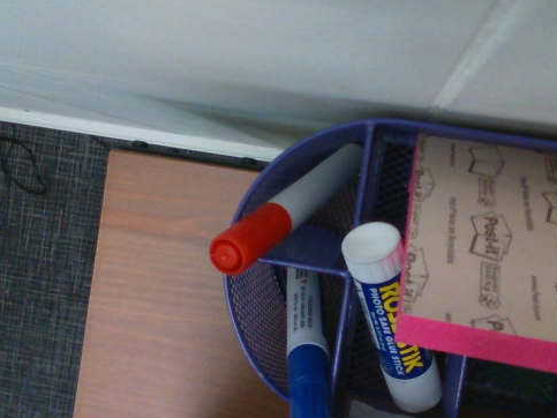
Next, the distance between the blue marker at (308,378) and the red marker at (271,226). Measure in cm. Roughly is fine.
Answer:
Approximately 5 cm.
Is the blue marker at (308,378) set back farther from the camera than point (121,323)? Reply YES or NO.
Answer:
NO.
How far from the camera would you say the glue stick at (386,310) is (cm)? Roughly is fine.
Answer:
I'd estimate 24 cm.
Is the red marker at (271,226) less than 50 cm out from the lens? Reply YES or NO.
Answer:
YES.
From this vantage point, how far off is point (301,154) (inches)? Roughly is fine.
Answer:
Estimated at 11 in.
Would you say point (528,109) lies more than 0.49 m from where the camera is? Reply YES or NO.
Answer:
NO.
